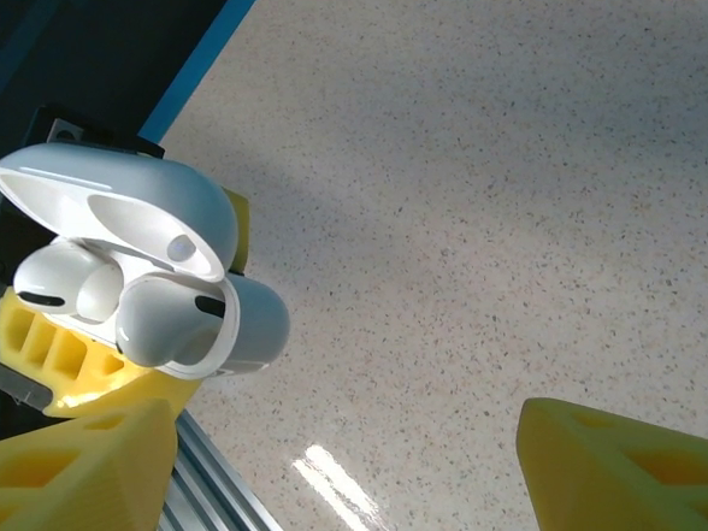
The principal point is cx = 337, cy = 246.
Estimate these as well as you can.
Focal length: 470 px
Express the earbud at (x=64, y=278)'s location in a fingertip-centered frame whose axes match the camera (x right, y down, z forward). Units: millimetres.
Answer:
[-57, -28, 2]
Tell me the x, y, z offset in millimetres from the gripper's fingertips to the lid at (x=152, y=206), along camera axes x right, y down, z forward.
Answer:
[-32, -41, -16]
